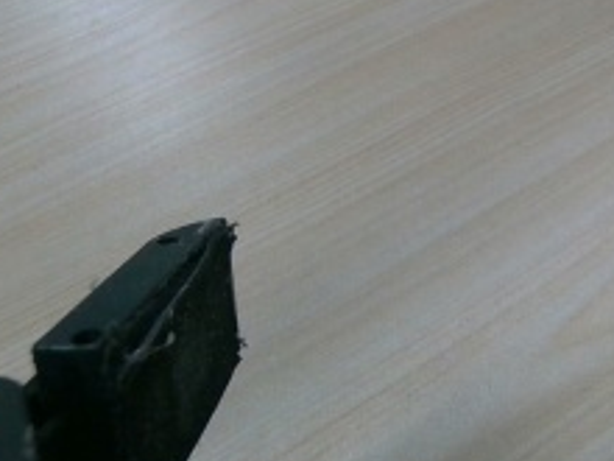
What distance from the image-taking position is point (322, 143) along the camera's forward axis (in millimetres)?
197

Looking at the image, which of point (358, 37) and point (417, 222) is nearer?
point (417, 222)

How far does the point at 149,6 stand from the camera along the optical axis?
26.2 cm

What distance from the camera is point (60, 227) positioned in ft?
0.647

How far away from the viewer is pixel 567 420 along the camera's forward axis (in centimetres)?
13.2

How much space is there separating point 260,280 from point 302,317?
0.017 metres

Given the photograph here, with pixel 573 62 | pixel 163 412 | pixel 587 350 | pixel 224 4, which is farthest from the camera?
pixel 224 4

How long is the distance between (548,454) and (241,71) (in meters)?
0.165

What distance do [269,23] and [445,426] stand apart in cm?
17.0

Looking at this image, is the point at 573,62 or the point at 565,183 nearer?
the point at 565,183

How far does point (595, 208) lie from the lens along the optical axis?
0.162 metres

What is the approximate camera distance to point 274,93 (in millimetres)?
216

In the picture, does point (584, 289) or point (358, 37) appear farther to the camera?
point (358, 37)

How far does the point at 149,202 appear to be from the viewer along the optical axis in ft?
0.645

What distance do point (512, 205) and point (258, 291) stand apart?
75mm

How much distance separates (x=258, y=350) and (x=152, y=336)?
3.30 inches

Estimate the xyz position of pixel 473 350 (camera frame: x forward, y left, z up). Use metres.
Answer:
(0.146, -0.041, -0.030)

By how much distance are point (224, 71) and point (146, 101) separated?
0.096 ft

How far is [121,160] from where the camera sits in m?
0.210

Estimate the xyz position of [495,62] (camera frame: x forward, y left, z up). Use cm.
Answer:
(20.5, -6.6, 5.9)

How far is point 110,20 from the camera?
261mm

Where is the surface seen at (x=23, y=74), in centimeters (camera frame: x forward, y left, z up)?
(24.9, 10.5, 5.9)

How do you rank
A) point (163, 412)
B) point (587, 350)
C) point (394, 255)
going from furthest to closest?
point (394, 255) > point (587, 350) > point (163, 412)
